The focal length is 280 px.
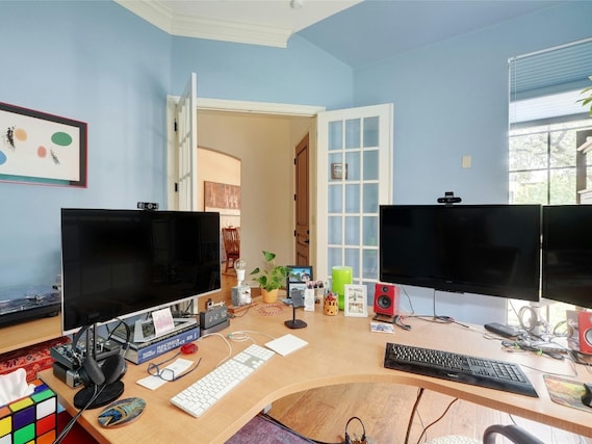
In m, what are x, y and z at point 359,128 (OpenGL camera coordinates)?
(0.61, 0.91, -2.73)

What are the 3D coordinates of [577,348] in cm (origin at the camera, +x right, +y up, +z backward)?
(108, -49, -111)

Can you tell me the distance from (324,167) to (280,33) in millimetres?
1271

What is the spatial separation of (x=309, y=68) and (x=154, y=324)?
2.62 metres

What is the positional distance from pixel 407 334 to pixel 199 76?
2469mm

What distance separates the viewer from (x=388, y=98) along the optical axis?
283cm

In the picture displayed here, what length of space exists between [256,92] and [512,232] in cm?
221

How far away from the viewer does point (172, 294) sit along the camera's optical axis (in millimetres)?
1139

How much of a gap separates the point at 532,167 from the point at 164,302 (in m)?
3.17

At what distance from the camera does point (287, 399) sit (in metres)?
1.95

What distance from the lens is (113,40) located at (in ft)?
6.24

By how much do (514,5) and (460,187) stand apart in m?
1.41

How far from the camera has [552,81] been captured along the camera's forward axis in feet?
7.85

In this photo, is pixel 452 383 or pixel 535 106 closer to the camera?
pixel 452 383

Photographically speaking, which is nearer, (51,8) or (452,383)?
(452,383)

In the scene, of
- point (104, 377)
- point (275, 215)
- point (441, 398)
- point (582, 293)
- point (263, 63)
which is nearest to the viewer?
point (104, 377)

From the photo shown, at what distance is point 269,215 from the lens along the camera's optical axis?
4.60 metres

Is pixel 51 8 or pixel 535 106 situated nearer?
pixel 51 8

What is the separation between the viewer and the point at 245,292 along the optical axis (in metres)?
1.63

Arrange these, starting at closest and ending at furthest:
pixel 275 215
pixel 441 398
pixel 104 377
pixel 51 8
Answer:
pixel 104 377 < pixel 51 8 < pixel 441 398 < pixel 275 215

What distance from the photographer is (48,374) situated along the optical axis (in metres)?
0.90

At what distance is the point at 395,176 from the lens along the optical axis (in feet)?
9.20

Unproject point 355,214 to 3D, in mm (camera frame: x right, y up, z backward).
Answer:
(577, 72, -2756)
